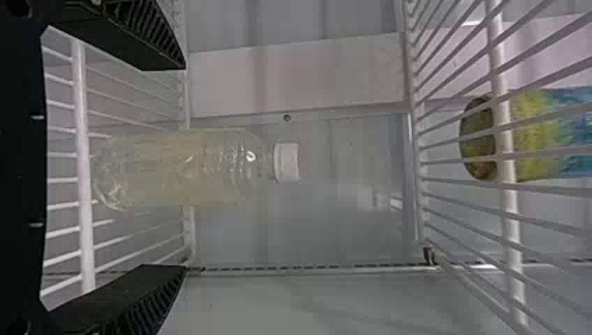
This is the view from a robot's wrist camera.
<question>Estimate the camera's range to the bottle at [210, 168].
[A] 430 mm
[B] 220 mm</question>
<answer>B</answer>
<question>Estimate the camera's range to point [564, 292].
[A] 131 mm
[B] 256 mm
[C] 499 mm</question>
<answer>B</answer>
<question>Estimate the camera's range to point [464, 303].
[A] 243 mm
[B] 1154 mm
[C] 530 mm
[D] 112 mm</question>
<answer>A</answer>
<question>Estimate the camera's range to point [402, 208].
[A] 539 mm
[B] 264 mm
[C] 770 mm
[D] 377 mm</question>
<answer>D</answer>
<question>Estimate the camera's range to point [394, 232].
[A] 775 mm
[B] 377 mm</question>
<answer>B</answer>
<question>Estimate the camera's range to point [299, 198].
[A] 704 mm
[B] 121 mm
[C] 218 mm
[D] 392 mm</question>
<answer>D</answer>
